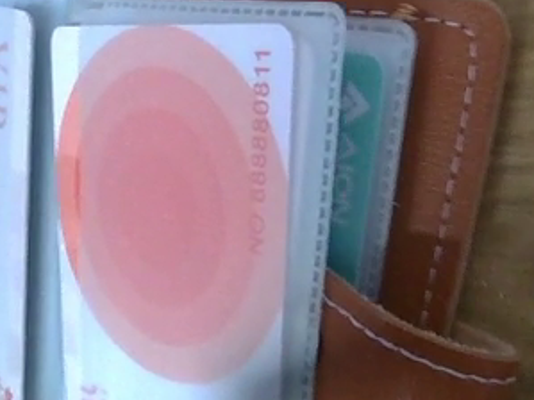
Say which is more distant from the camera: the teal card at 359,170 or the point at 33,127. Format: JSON {"estimate": "point at 33,127"}
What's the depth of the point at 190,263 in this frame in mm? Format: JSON {"estimate_mm": 105}
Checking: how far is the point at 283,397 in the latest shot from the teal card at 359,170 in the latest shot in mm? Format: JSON {"estimate_mm": 33}
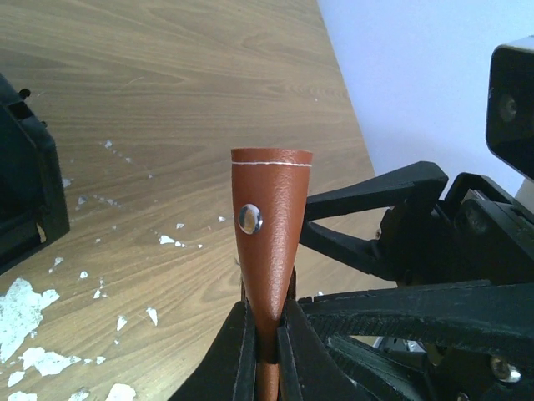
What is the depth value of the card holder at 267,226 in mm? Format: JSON {"estimate_mm": 73}
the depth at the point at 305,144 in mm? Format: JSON {"estimate_mm": 481}
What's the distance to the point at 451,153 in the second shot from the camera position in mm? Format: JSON {"estimate_mm": 629}
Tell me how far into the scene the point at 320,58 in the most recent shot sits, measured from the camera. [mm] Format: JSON {"estimate_mm": 608}
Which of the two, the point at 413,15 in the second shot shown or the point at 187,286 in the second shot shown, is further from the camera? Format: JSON {"estimate": "point at 413,15 in the second shot shown"}
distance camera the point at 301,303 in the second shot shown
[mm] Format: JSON {"estimate_mm": 103}
